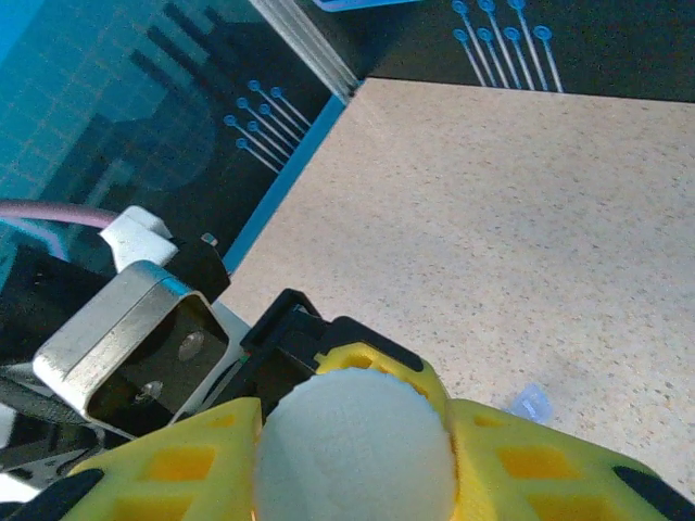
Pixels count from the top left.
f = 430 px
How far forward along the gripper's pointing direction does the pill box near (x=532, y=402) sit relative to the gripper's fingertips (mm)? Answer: 209 mm.
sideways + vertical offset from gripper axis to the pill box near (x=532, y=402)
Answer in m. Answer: Shift 0.157 m right and 0.197 m down.
